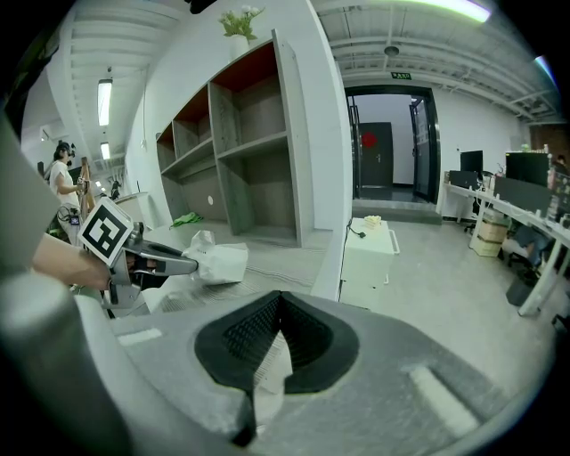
Question: How far does the spot at pixel (279,324) lie from the point of view of this shot (cm)? Use a full sentence.
Answer: In camera coordinates, the spot at pixel (279,324) has a depth of 9.8 cm.

Question: need distance the spot at pixel (302,249) to the spot at pixel (355,113)
I need it in cm. Use a full sentence.
Answer: Going straight from the spot at pixel (302,249) to the spot at pixel (355,113) covers 412.3 cm.

Question: Is the spot at pixel (385,276) further back in the scene than the spot at pixel (355,113)?
Answer: no

